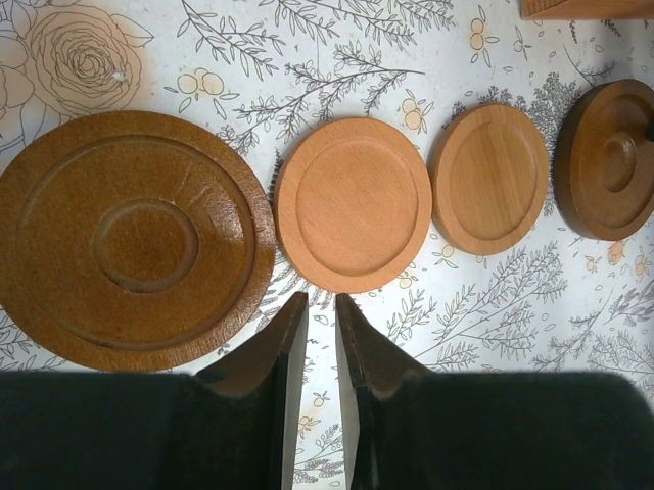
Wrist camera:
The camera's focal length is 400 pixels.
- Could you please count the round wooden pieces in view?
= There are four round wooden pieces in view.
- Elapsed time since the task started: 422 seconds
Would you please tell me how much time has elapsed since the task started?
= 422 seconds have elapsed since the task started.
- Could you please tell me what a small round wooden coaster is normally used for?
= It is normally placed under a cup or glass to protect the table surface.
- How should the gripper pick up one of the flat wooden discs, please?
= Grip it gently by the rim.
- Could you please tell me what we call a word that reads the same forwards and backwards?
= A palindrome.
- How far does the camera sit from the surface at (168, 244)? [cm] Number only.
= 17.0
